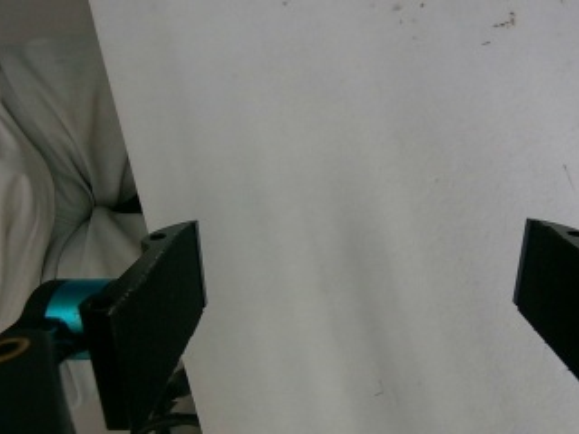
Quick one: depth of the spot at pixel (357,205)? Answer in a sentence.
The camera sees the spot at pixel (357,205) at a depth of 8.7 in.

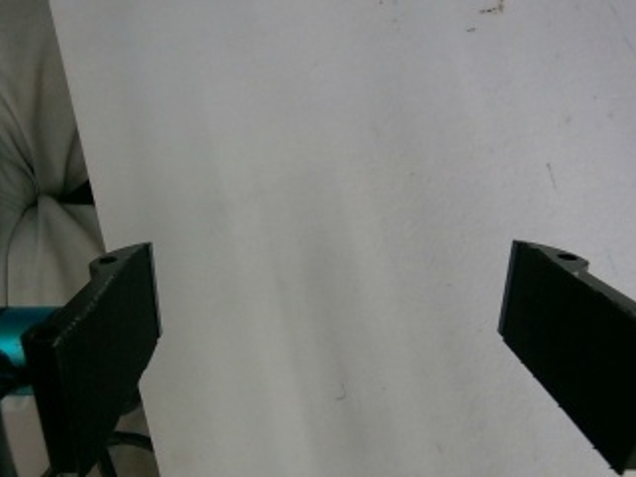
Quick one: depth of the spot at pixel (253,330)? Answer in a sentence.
The camera sees the spot at pixel (253,330) at a depth of 8.8 in.

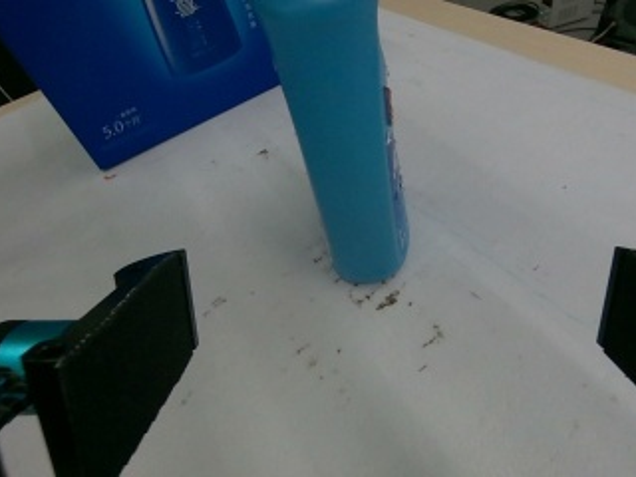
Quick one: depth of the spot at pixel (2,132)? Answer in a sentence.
The camera sees the spot at pixel (2,132) at a depth of 19.1 in.

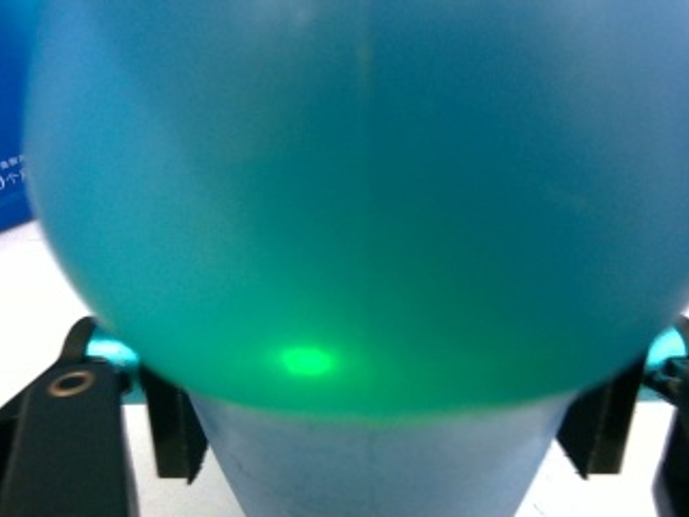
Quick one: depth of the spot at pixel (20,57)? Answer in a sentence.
The camera sees the spot at pixel (20,57) at a depth of 8.2 in.

